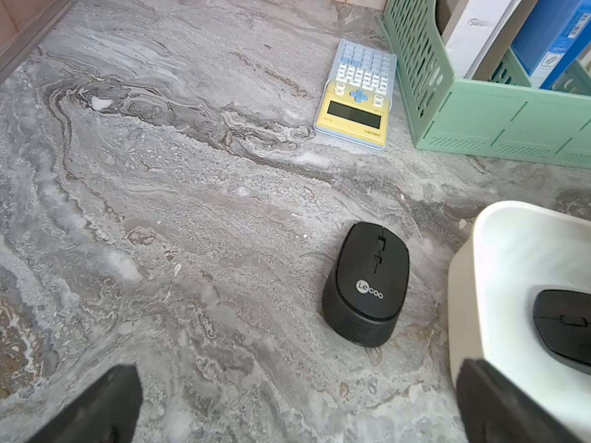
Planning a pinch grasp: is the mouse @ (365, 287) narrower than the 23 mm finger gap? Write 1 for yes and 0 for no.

0

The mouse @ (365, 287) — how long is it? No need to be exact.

Roughly 88 mm.

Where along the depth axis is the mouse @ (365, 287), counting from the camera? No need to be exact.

Roughly 244 mm.

